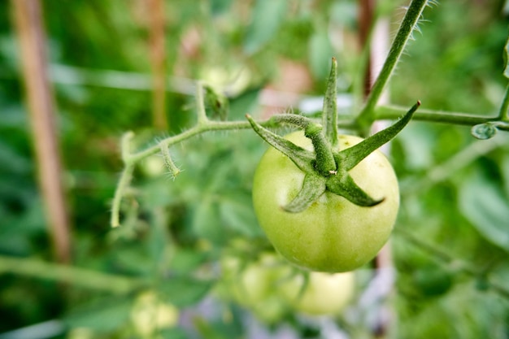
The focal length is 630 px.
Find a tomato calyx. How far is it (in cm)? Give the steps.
Position in the image: (327, 153)
Edge pixels: (262, 138), (408, 122)
Size in the image = √((408 − 262)² + (138 − 122)²) = 147 px
Physical size ≈ 4.4 cm
Depth = focal length × physical size / size in the image = 630 × 4.4 / 147 = 18.9 cm
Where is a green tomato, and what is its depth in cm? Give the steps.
Position in the image: (328, 215)
Edge pixels: (253, 198), (393, 223)
Size in the image = √((393 − 253)² + (223 − 198)²) = 142 px
Physical size ≈ 4.5 cm
Depth = focal length × physical size / size in the image = 630 × 4.5 / 142 = 20.0 cm
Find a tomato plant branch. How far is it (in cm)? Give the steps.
Position in the image: (166, 154)
Edge pixels: (114, 195), (271, 119)
Size in the image = √((271 − 114)² + (195 − 119)²) = 174 px
Physical size ≈ 6.2 cm
Depth = focal length × physical size / size in the image = 630 × 6.2 / 174 = 22.4 cm
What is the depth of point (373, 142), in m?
0.184
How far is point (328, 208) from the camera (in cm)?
19.5
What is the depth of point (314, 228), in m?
0.195
